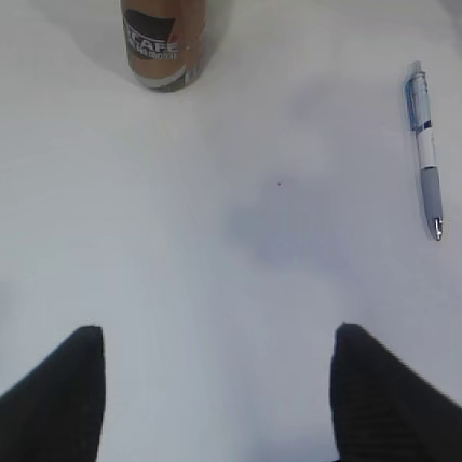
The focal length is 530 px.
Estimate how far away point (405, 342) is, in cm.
37.4
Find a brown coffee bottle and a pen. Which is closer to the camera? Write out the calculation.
Brown coffee bottle: at (163, 13), depth ≈ 33.0 cm
Pen: at (416, 90), depth ≈ 42.3 cm
Compare the depths: 33.0 < 42.3
Answer: brown coffee bottle
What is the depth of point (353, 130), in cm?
41.9
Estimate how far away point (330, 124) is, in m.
0.418
